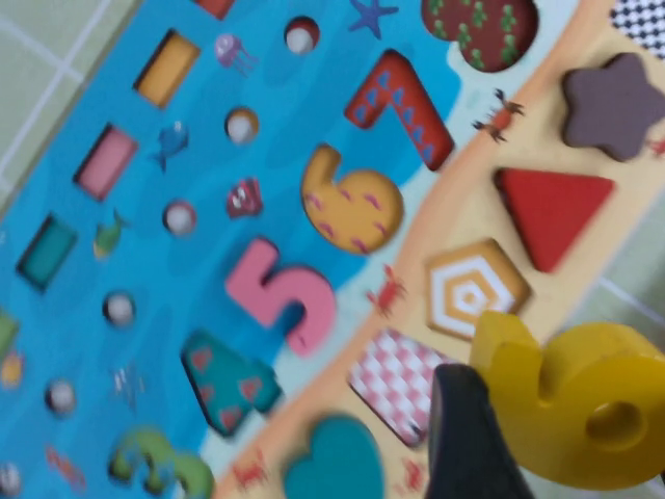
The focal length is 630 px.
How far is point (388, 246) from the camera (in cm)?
22.1
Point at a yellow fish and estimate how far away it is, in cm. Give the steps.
Pixel: (12, 364)
Opposite edges: (11, 352), (11, 388)
Span in pixels = 388 − 352 = 36 px
Actual span ≈ 1.4 cm
Depth = focal length × actual span ÷ span in pixels = 630 × 1.4 ÷ 36 = 24.5 cm
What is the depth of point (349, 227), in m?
0.22
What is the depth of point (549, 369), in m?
0.12
